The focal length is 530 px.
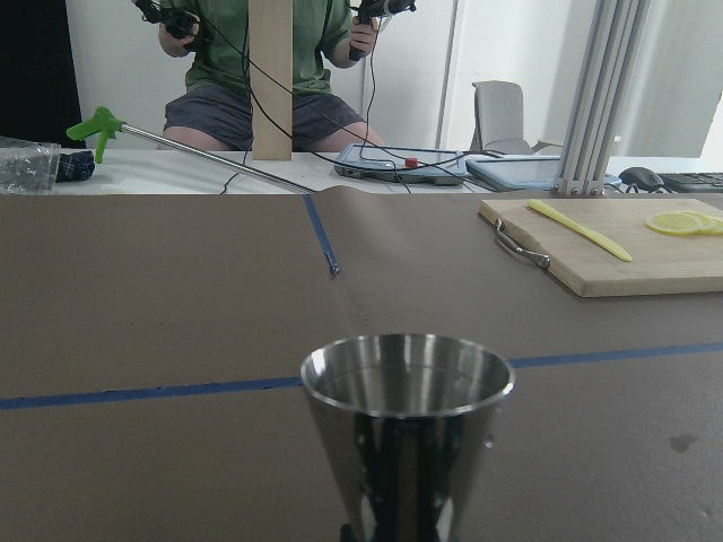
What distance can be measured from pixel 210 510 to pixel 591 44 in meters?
0.692

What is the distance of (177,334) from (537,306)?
29.4cm

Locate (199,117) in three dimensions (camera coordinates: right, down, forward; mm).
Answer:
(-439, -422, 1418)

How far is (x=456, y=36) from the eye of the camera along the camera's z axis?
252.4 centimetres

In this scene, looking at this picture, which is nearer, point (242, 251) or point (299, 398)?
point (299, 398)

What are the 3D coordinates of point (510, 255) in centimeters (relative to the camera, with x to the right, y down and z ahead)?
(15.6, -1.9, 55.3)

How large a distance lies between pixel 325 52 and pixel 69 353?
1.495 meters

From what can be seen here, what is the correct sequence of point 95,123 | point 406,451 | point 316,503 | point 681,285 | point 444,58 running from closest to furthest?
point 406,451 → point 316,503 → point 681,285 → point 95,123 → point 444,58

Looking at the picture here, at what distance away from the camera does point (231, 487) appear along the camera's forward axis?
261 mm

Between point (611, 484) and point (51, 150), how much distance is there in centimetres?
95.2

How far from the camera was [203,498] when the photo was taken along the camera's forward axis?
25.4 centimetres

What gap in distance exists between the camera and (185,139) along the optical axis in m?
1.381

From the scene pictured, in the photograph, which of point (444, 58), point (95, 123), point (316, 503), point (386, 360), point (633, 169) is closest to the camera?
point (386, 360)

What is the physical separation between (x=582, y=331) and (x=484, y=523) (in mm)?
219

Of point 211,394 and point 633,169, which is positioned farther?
point 633,169

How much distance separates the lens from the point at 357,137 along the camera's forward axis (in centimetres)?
151.3

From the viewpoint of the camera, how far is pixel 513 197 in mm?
732

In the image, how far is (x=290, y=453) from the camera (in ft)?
0.932

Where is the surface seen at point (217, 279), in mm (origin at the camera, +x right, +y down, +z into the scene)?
(-128, 5, 464)

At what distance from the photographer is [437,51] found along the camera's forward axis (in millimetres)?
2547

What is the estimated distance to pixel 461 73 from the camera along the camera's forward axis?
2612mm

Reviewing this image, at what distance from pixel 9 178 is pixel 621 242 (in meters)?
0.917

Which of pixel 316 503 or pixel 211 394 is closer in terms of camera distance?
pixel 316 503
